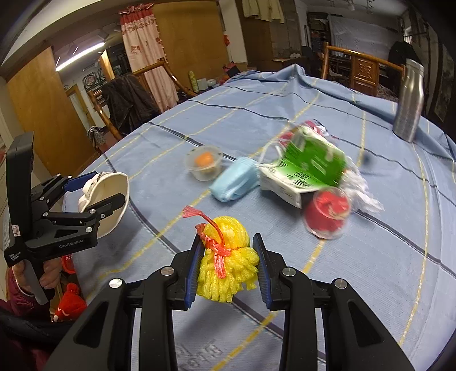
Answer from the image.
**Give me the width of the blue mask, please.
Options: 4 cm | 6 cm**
4 cm

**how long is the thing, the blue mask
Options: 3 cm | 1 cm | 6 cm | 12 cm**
6 cm

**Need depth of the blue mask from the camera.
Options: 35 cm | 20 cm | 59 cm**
20 cm

